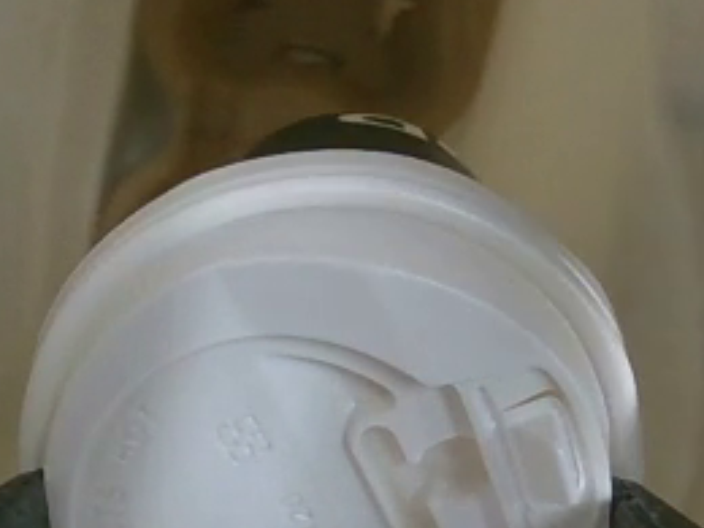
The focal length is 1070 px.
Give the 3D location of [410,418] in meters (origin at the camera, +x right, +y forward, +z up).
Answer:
(0.007, 0.133, -0.019)

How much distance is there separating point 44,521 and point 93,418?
0.016m

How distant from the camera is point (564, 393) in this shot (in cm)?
13.1

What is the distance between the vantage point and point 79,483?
138mm

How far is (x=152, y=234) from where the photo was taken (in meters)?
0.136

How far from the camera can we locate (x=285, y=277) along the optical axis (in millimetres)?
130

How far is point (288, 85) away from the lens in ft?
1.116

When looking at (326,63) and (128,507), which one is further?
(326,63)

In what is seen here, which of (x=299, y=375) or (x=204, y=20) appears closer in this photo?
(x=299, y=375)

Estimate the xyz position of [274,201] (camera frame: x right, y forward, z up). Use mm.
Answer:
(-10, 134, 8)

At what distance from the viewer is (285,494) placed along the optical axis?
0.443 ft

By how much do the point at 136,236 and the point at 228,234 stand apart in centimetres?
1.3

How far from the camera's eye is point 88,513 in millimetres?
138

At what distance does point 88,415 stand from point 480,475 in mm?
51

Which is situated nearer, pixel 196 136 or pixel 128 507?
pixel 128 507

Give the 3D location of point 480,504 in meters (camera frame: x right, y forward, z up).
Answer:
(0.016, 0.134, -0.031)

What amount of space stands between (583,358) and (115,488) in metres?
0.062

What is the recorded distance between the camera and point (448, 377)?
0.431ft

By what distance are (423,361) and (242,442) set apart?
0.083ft

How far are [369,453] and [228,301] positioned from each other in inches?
1.03

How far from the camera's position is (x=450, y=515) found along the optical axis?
13.4 centimetres
